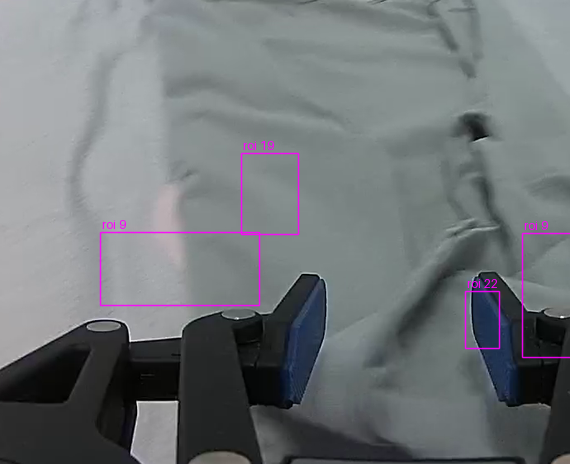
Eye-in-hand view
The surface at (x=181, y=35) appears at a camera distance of 32.2 cm.
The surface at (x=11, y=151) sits 29.2 cm from the camera.
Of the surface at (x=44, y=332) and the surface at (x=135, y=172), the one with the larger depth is the surface at (x=135, y=172).
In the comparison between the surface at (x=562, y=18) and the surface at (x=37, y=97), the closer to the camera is the surface at (x=37, y=97).
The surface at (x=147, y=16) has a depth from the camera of 37.3 cm.
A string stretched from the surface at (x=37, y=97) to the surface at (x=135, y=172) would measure 8.2 cm.
